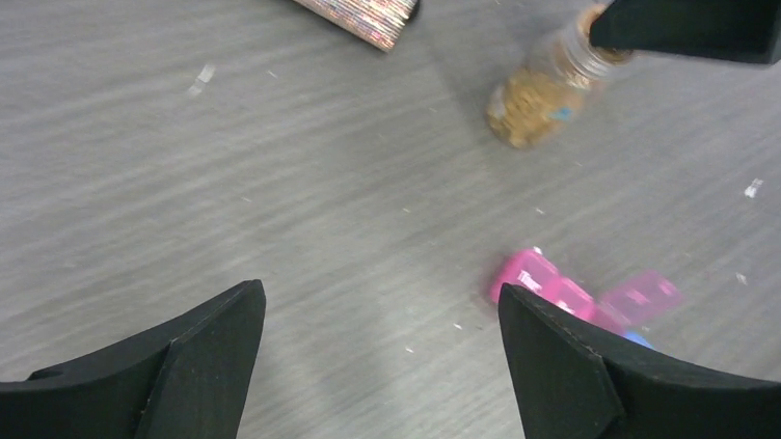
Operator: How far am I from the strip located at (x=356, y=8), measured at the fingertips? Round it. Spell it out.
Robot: Twenty-one centimetres.
